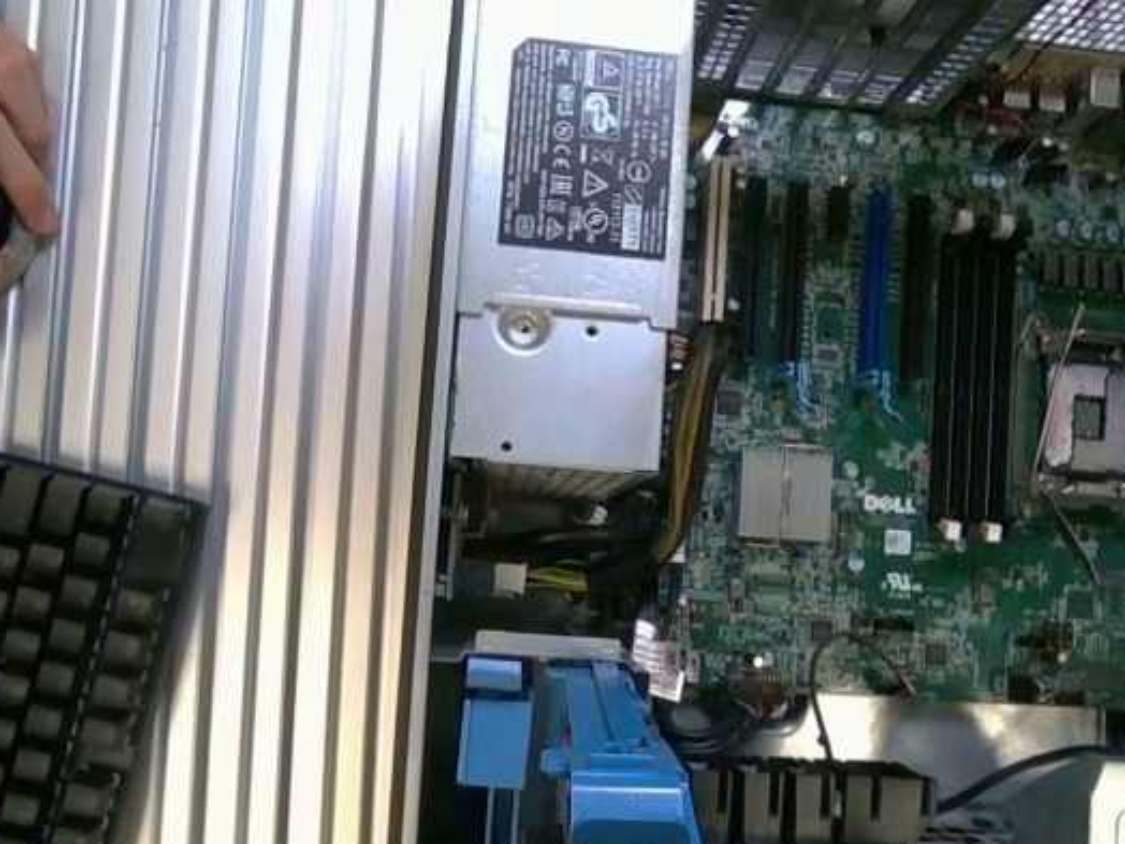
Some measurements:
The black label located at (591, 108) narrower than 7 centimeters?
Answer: yes
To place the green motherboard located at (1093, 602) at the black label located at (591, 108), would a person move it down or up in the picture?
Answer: up
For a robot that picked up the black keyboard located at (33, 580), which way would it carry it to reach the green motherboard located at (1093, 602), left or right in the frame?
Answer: right
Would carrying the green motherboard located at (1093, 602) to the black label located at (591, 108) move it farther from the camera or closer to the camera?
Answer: closer
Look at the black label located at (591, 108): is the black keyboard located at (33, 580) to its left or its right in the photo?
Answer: left
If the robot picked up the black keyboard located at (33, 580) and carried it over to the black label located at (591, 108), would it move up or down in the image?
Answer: up
